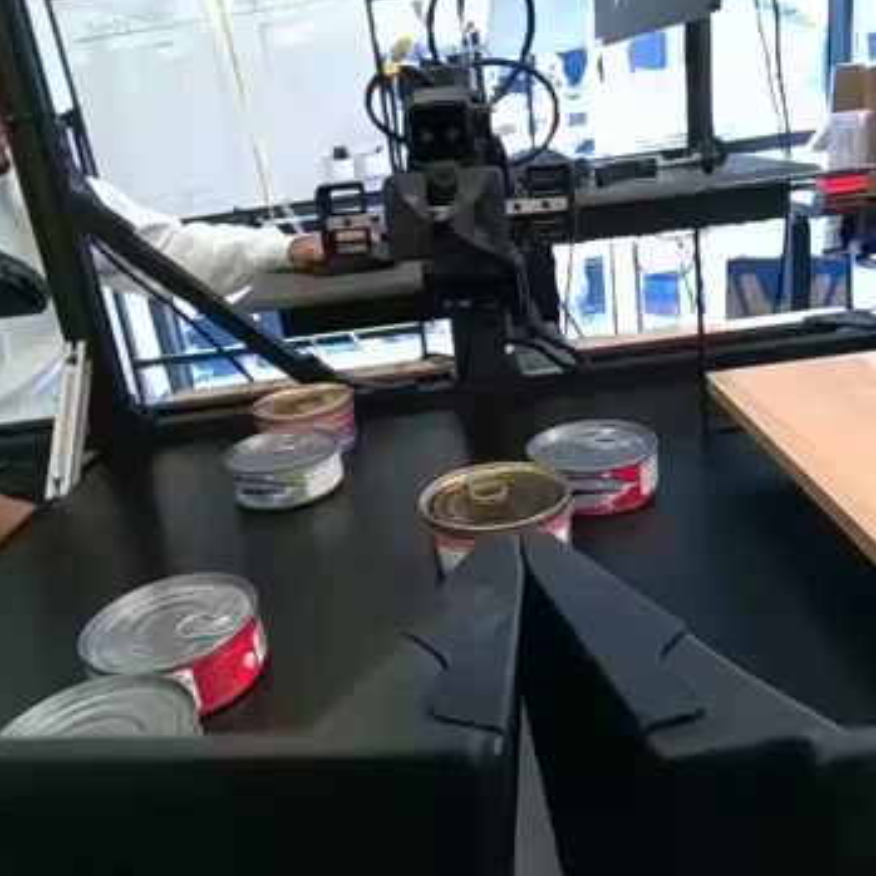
Reaching the silver lid near [119, 704] means the fingers travel 150 mm to the left, 176 mm down and 187 mm forward.
Aligning the TCP with the red-sided can near [598, 453] requires a shift to the right.
From the lens, the red-sided can near [598, 453] is about 534 mm away.
